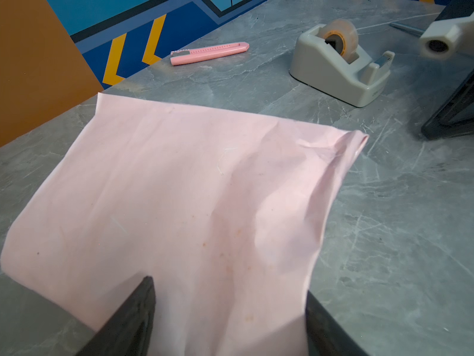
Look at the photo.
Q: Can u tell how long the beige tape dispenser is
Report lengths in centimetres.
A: 11.7 centimeters
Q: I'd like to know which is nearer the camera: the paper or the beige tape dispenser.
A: the paper
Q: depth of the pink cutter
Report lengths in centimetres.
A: 35.5 centimeters
